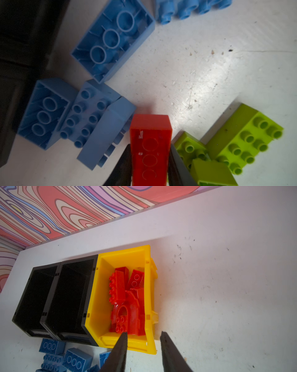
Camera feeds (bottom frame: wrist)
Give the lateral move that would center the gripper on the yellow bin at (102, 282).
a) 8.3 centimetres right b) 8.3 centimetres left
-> b
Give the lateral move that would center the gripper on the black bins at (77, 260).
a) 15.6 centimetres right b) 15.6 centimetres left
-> b
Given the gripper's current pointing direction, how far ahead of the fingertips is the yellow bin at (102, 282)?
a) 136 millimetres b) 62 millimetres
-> a
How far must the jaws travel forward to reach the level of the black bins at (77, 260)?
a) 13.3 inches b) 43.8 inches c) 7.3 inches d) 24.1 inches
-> c
